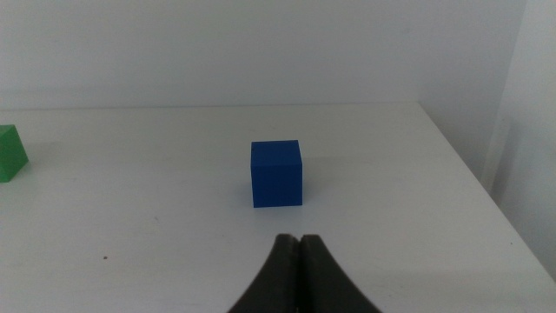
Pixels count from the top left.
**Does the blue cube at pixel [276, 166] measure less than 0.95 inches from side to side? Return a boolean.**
False

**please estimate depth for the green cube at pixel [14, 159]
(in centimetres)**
47.5 centimetres

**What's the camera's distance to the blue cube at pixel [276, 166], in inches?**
14.9 inches

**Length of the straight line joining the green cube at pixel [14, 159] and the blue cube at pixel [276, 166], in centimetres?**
33.0 centimetres

